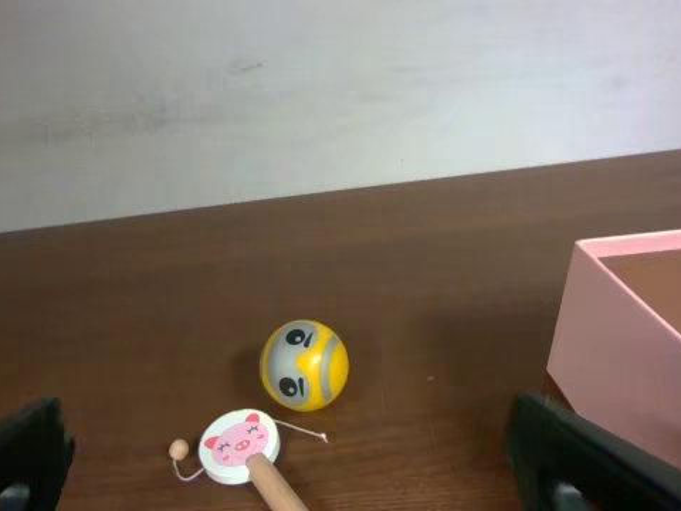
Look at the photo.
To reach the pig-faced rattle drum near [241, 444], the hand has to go left.
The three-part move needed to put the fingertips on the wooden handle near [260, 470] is 0.018 meters left, 0.153 meters down and 0.111 meters forward.
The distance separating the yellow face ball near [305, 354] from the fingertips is 0.188 meters.
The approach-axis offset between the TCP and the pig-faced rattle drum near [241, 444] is 0.131 meters.
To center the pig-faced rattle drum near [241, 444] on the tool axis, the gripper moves 0.031 meters left and 0.154 meters down.
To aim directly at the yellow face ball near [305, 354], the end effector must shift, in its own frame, down.
